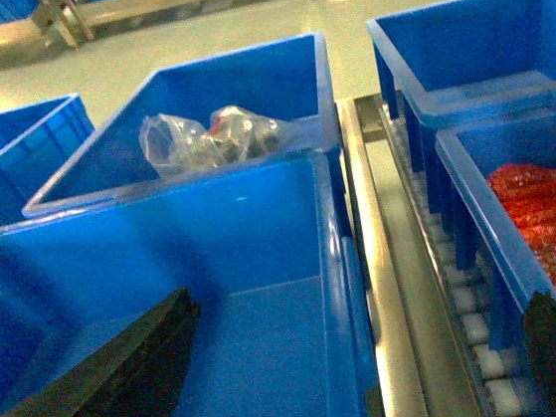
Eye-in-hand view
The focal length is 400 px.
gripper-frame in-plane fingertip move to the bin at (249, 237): Left 9.4 cm, down 16.6 cm.
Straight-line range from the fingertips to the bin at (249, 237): 33.3 cm.
